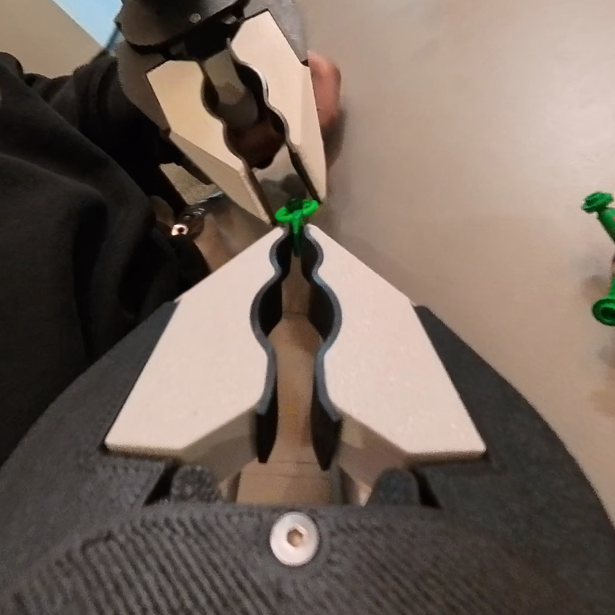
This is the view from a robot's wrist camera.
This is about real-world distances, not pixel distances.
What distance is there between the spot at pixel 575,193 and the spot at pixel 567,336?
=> About 5.4 centimetres
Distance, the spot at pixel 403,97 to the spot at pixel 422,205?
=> About 7.5 centimetres
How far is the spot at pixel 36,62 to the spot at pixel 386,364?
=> About 394.8 centimetres
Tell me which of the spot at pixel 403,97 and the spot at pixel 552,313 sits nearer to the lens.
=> The spot at pixel 552,313
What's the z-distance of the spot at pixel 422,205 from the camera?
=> About 17.4 centimetres
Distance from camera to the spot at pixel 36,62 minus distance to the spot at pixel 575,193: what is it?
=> About 267.0 centimetres
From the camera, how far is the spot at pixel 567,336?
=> About 12.7 centimetres
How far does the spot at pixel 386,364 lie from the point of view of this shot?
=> About 8.1 centimetres
